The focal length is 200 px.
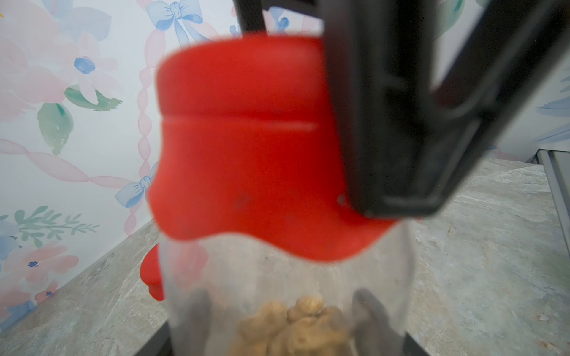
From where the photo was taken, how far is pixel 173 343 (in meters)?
0.061

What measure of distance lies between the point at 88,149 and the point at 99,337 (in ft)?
1.099

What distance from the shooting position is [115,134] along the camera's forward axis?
1.473ft

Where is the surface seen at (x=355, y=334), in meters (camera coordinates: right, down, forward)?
(0.032, 0.062, 0.086)

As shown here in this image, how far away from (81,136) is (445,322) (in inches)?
26.74

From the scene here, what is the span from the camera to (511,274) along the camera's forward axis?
26.8 cm

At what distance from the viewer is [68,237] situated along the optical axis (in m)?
0.423

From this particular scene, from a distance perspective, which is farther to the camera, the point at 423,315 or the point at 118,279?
the point at 118,279

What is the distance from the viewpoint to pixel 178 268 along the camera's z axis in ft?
0.311

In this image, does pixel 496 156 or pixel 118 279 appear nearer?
pixel 118 279

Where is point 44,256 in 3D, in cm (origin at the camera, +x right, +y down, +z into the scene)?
(-47.7, 14.2, 40.1)

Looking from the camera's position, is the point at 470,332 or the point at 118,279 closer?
the point at 470,332

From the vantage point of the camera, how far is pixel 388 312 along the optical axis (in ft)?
0.828

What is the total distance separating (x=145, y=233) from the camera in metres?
0.477

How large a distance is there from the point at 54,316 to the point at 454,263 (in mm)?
679

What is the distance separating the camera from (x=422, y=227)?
0.348m

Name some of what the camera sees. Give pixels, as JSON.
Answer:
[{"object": "clear jar", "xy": [234, 277]}]

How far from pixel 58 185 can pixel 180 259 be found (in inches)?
19.49
